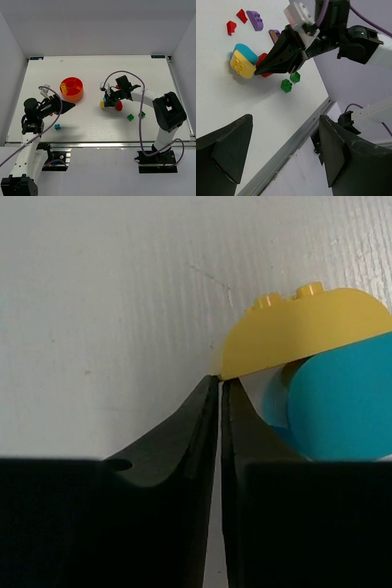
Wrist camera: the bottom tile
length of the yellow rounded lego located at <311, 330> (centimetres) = 5
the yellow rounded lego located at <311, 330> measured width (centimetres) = 2
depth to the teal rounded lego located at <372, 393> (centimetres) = 14
